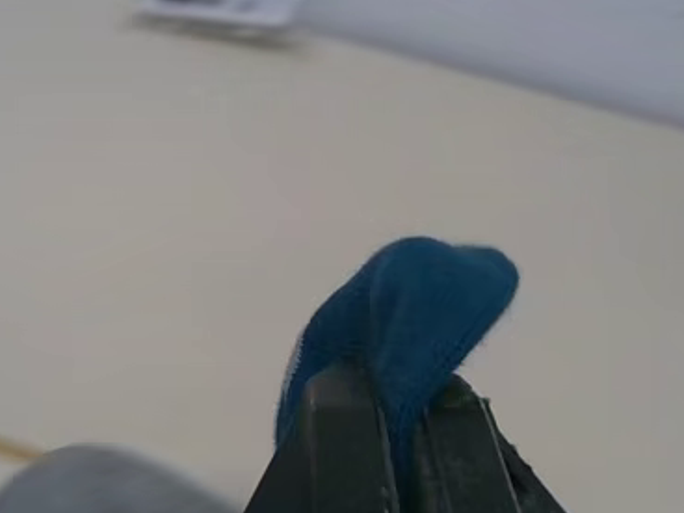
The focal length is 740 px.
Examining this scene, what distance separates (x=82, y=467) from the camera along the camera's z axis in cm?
20.1

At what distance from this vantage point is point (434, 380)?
7.7 centimetres

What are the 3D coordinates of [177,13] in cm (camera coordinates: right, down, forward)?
(-11.9, -17.4, 53.2)

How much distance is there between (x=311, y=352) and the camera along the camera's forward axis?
106 mm

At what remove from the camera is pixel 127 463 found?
0.675 ft

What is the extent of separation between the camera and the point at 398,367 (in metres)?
0.08

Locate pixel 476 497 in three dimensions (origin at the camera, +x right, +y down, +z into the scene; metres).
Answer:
(0.012, 0.022, 0.065)

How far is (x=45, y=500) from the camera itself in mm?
186

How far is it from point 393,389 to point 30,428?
0.18 meters

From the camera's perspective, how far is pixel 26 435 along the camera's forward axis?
21.7 cm

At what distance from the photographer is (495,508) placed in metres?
0.06

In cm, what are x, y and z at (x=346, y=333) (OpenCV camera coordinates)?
(0.1, 1.0, 9.2)

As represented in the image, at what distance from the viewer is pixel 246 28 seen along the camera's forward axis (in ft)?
1.75
